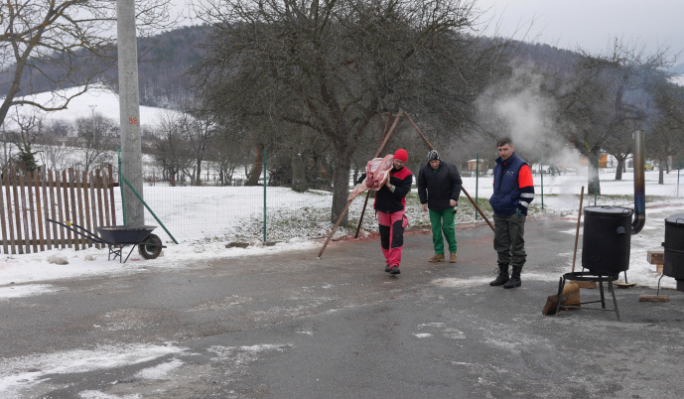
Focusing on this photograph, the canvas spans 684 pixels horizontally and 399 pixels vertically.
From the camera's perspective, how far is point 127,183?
34.4ft

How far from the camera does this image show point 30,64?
1484cm

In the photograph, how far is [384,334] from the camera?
537 centimetres

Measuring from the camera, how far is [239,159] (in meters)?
24.7

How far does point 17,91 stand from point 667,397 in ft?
55.2

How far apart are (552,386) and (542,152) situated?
1718 cm

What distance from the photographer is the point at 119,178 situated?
1085cm

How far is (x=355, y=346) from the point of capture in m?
5.01

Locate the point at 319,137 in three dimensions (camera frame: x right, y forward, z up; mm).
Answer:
(-906, 21482, 2468)

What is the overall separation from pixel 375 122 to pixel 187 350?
18.0 m

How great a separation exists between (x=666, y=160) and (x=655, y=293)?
3237cm

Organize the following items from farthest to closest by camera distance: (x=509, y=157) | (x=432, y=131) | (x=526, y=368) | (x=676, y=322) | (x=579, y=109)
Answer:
(x=579, y=109) → (x=432, y=131) → (x=509, y=157) → (x=676, y=322) → (x=526, y=368)

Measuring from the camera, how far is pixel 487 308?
6.41m

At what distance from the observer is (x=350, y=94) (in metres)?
14.8

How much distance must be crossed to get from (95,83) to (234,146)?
4.78m

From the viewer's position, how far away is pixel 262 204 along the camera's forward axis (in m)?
17.4

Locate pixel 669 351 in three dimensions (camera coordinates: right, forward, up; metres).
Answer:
(2.89, 4.74, -1.34)

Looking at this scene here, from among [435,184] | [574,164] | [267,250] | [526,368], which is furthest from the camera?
[574,164]

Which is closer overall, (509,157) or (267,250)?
(509,157)

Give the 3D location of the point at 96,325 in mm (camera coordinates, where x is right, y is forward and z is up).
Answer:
(-2582, 5707, -1323)

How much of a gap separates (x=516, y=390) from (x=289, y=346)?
2.06 metres

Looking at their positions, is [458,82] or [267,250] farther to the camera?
[458,82]

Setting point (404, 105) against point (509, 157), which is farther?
point (404, 105)
